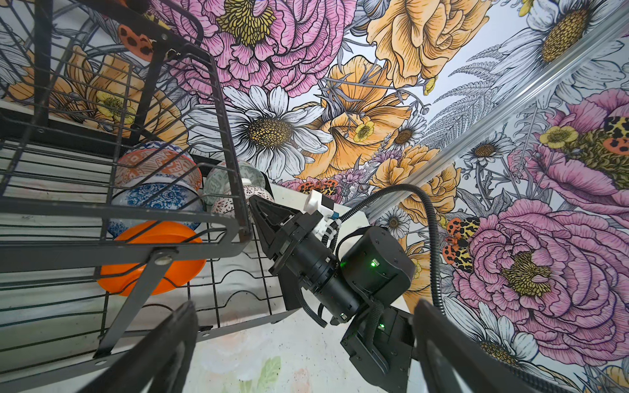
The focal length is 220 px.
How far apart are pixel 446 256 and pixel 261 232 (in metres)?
0.66

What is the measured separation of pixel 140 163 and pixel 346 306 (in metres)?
0.32

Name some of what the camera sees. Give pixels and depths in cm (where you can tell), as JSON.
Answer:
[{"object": "plain orange bowl", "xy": [177, 274], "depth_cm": 31.0}, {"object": "blue-white floral bowl", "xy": [157, 199]}, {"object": "orange-white bowl", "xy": [157, 165], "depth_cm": 30.3}]

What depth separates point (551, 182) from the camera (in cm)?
56.7

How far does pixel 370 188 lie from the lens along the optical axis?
2.665 ft

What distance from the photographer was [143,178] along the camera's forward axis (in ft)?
0.92

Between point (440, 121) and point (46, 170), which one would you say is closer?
point (46, 170)

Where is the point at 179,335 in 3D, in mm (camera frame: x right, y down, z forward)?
(-46, 49, 80)

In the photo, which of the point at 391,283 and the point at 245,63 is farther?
the point at 245,63

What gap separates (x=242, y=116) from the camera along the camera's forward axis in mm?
476

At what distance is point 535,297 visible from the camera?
0.54 m

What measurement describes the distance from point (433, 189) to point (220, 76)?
0.74m

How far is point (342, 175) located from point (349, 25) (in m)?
0.39

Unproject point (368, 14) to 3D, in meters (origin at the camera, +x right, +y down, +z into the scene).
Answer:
(0.109, -0.299, 0.400)

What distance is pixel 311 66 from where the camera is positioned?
440 mm

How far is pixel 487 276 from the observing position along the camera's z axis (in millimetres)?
622

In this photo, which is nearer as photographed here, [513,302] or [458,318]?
[513,302]

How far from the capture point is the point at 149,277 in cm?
12.8
